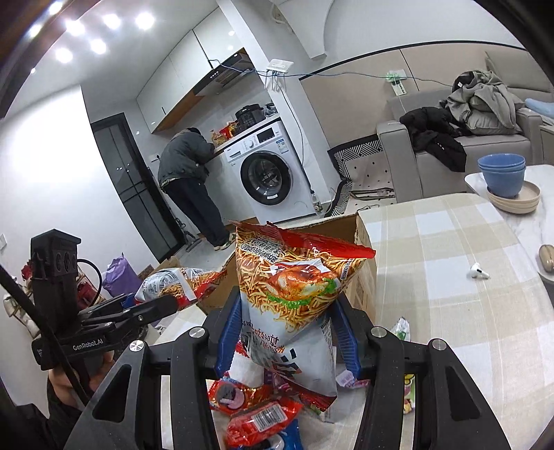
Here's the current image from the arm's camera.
What's the depth of the spot at pixel column 424, row 321 in this frame? Give it in metres.
0.21

What's the depth of the spot at pixel column 165, row 213 in this frame? Give it in metres.
2.57

Please tell me the depth of the spot at pixel column 373, row 91 as seen from the camera. Give it in metres.
1.53

Is it the spot at pixel column 368, row 293 or the spot at pixel column 258, row 151 that's farther from the camera?
spot at pixel column 258, row 151

How far does the spot at pixel column 267, row 204 lie from the point of view of this shot? Give it in metres.
2.11

